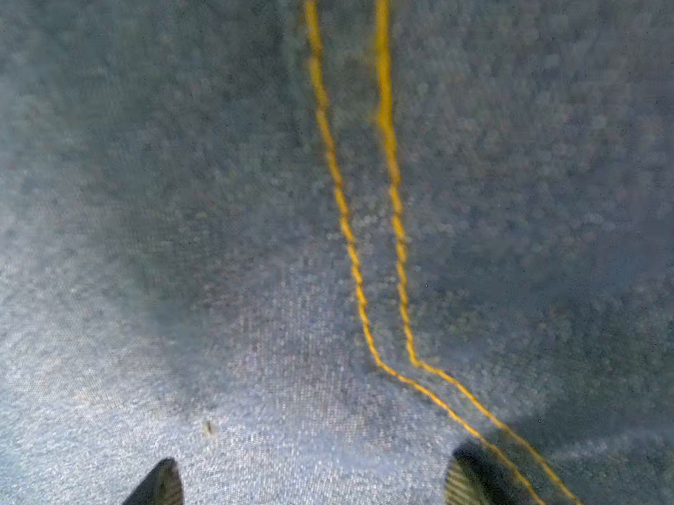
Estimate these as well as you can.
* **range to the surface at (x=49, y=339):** 106 millimetres
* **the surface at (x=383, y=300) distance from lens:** 77 millimetres
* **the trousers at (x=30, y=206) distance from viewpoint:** 85 millimetres
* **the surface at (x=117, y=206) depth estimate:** 80 millimetres
